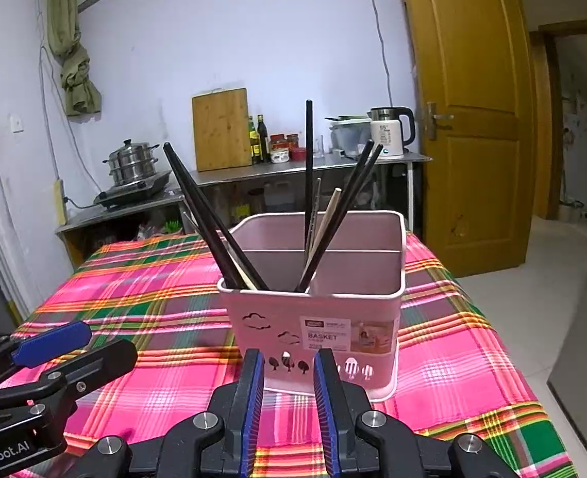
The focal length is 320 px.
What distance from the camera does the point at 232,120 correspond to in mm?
1597

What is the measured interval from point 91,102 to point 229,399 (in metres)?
1.996

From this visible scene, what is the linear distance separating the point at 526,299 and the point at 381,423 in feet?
6.068

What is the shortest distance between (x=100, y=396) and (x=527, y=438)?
0.416m

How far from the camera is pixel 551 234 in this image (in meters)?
2.135

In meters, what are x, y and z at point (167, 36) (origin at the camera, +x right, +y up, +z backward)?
(-0.690, 1.180, -1.441)

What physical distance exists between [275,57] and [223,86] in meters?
0.326

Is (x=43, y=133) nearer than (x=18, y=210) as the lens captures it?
No

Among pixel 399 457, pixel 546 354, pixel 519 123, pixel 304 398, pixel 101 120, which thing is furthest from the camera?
pixel 101 120

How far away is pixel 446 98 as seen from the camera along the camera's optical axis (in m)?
1.322

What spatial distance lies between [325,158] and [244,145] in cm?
43.4

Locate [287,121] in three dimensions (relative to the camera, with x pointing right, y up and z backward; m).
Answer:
(-0.028, 0.650, -1.667)

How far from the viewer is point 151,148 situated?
1.450 m

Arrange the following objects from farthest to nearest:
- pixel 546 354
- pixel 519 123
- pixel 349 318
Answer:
1. pixel 519 123
2. pixel 546 354
3. pixel 349 318

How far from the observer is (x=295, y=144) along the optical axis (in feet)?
5.511

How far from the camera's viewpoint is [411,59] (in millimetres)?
1570

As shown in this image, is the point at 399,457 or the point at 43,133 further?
the point at 43,133

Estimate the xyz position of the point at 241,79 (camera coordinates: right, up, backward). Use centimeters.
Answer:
(-27.5, 88.4, -157.7)

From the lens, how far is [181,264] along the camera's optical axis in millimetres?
564

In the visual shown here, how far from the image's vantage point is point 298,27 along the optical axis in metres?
1.490

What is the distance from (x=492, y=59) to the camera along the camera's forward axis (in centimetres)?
124.3

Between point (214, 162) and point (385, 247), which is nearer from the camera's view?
point (385, 247)

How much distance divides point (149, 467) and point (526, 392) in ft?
0.983
